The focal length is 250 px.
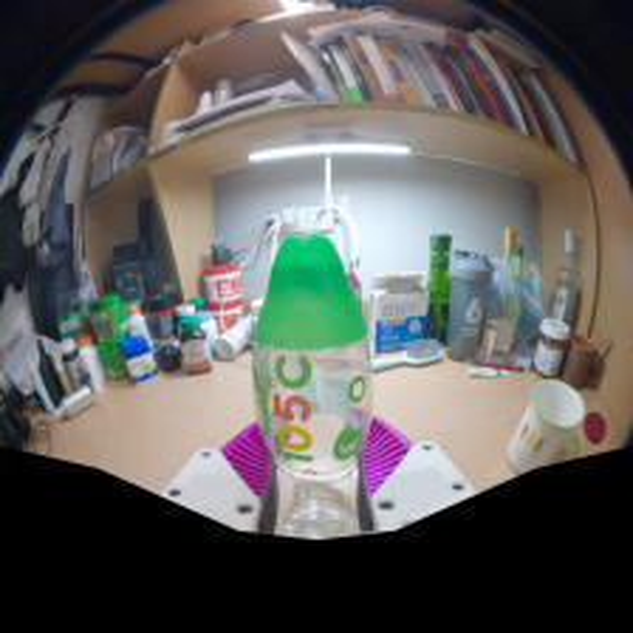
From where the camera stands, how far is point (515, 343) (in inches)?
17.27

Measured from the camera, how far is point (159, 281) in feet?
2.082

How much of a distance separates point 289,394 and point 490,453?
0.975 feet

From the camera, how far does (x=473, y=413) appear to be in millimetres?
292

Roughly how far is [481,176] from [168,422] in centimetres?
98.0

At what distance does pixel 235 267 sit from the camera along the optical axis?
1.982 ft

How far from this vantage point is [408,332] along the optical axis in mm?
500

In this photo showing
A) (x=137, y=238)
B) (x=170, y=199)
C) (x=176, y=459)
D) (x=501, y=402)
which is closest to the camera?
(x=176, y=459)

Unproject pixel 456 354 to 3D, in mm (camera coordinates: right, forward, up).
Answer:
(287, 447, -81)

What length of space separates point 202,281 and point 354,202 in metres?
0.484

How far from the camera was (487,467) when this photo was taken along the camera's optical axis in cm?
19.3

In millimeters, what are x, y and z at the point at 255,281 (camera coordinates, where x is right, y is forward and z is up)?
(-190, 751, 107)

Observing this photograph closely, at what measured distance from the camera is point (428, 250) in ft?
2.170

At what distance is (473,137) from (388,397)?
1.610ft

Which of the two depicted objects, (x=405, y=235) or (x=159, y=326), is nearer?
(x=159, y=326)

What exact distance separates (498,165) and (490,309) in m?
0.380

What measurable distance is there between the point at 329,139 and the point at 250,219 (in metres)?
0.433

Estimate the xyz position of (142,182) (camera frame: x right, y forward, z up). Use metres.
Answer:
(-0.484, 0.476, 0.370)

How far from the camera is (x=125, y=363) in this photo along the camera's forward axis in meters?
0.386

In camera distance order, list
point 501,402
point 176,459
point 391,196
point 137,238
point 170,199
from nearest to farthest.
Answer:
point 176,459 < point 501,402 < point 170,199 < point 391,196 < point 137,238

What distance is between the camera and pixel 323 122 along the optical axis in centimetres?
31.8

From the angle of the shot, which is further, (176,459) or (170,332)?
(170,332)

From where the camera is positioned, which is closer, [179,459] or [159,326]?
[179,459]
